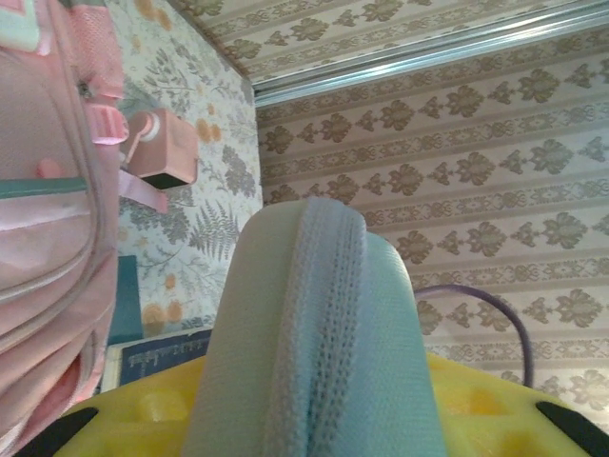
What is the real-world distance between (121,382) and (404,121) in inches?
27.15

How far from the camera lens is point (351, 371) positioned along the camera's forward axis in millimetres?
61

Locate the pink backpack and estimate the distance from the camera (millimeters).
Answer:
(48, 191), 217 millimeters

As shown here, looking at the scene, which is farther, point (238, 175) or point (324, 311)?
point (238, 175)

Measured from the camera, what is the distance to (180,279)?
48.4 centimetres

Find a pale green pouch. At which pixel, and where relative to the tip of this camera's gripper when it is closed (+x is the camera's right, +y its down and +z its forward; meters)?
[314,363], offset (-0.001, -0.012, -0.032)

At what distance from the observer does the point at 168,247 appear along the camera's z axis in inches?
18.52

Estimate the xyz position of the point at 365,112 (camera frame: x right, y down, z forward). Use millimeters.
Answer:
(127, -254, 810)

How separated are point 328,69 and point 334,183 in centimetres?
24.9

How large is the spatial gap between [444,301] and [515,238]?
0.18 meters

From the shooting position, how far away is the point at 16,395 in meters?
0.20

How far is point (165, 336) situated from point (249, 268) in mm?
384

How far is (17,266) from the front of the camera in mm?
197

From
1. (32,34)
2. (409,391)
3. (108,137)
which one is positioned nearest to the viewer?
(409,391)

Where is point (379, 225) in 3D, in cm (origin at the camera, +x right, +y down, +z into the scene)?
(15.0, -0.8, 77.9)

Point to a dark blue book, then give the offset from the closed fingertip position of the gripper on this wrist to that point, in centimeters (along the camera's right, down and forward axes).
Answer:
[158,357], offset (-16.2, 10.3, 30.1)

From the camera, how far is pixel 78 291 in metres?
0.26

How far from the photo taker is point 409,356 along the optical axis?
67mm

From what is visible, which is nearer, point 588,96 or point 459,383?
point 459,383

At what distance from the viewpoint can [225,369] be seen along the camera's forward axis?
0.06 metres
